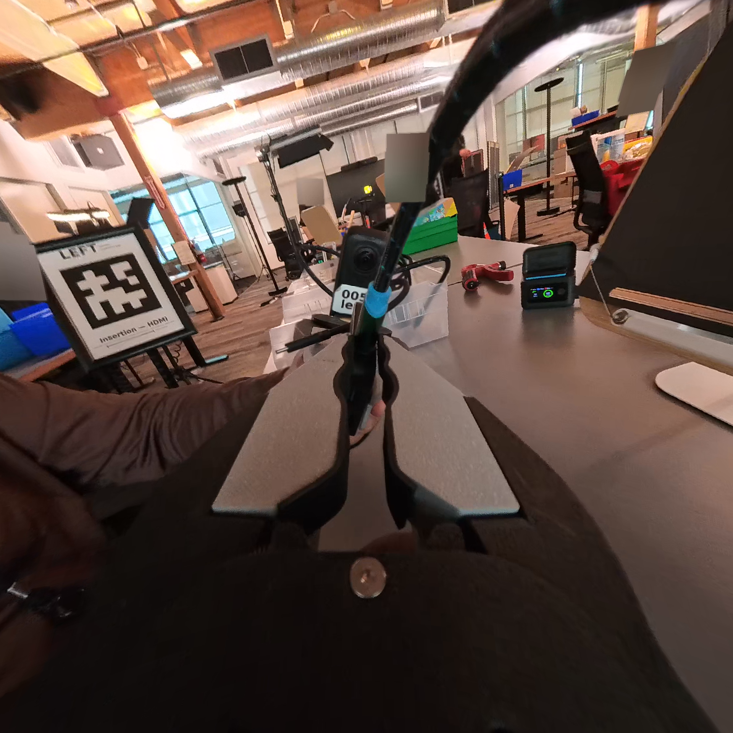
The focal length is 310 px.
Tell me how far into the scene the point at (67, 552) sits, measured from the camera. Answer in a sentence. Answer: That's 0.33 meters.
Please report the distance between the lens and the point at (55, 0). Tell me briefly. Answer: Roughly 2.94 meters from the viewpoint.
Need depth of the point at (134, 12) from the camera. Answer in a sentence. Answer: I'd say 3.27 meters.
